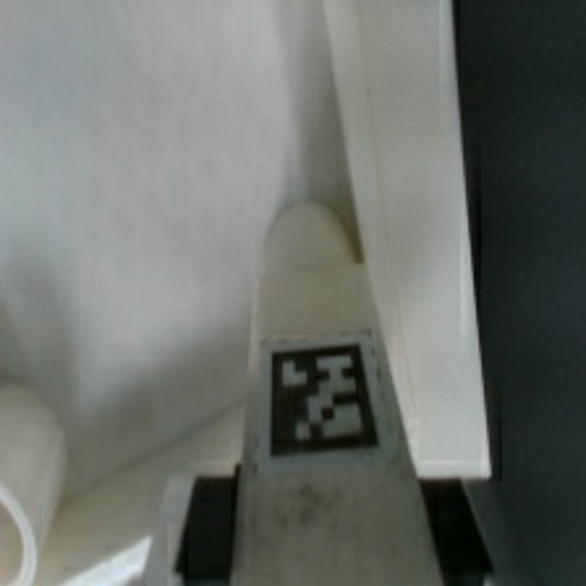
depth to the point at (194, 359):
151 mm.
the point at (142, 108) camera distance:
127 mm.
depth reading for the point at (524, 236):
139 mm.
depth reading for the point at (438, 372):
120 mm.
